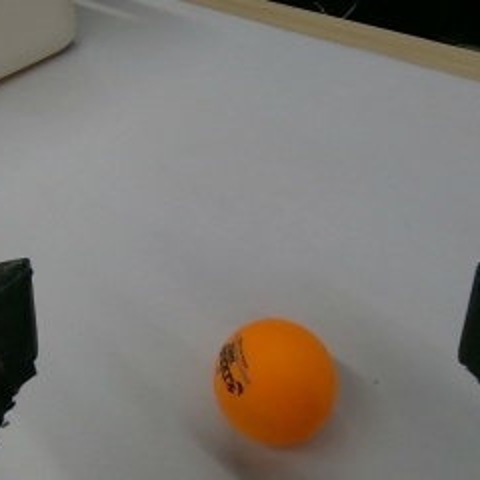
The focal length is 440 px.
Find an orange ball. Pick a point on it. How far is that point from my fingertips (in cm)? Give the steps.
Where the fingertips would meet: at (237, 265), depth ≈ 11.2 cm
Orange ball: at (277, 371), depth ≈ 12.8 cm
Forward = object depth - fingertip depth = 12.8 - 11.2 = 1.6 cm
Right of the fingertips ≈ 1.3 cm
Down from the fingertips ≈ 3.2 cm
Total distance = sqrt(forward^2 + right^2 + down^2) = sqrt(1.6^2 + 1.3^2 + 3.2^2) = 3.8 cm
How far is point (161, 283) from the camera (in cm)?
19.5
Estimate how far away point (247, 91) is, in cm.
29.9
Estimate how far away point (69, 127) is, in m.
0.284
